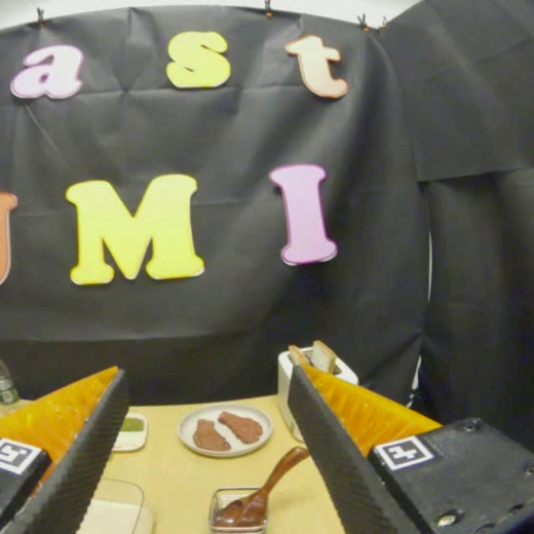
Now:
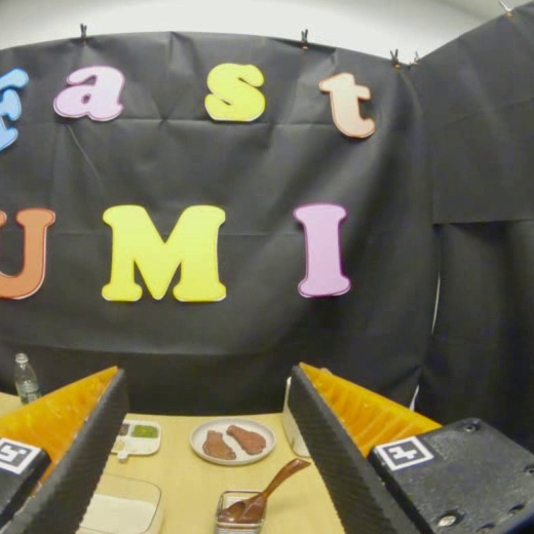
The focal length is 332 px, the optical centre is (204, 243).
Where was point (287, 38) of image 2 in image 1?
[249, 6]
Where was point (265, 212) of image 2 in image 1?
[238, 177]
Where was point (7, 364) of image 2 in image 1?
out of view
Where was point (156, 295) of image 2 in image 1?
[129, 274]
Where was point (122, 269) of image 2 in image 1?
[91, 249]
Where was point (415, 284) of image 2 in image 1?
[406, 248]
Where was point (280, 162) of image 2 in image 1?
[251, 126]
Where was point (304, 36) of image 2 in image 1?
[267, 4]
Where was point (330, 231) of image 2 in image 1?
[310, 193]
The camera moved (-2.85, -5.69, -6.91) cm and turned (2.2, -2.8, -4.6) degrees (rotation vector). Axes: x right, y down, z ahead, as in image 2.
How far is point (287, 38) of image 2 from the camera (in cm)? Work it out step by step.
In image 1: (249, 6)
Lens distortion: too large to triangulate
Depth by eye ≈ 109.2 cm
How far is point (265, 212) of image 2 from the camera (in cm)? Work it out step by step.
In image 1: (238, 177)
Lens distortion: too large to triangulate
Depth by eye ≈ 99.4 cm
